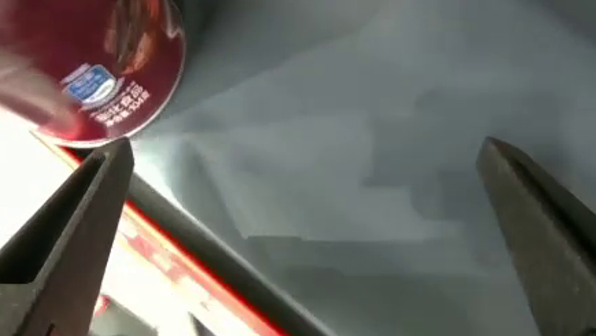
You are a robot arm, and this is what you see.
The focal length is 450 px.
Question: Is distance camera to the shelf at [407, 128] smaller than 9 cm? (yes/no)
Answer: no

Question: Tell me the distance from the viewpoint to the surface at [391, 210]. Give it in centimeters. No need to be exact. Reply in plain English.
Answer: That's 15 cm.

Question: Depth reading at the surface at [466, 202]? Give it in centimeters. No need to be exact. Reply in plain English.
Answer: About 15 cm.

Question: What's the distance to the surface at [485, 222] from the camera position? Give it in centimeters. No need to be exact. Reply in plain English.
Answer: Somewhere near 15 cm.

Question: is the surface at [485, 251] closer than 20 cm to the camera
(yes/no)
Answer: yes

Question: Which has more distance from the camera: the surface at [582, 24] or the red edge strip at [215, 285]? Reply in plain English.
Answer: The surface at [582, 24], by depth.

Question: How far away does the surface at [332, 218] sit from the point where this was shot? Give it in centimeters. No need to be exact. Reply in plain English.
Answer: Somewhere near 15 cm.

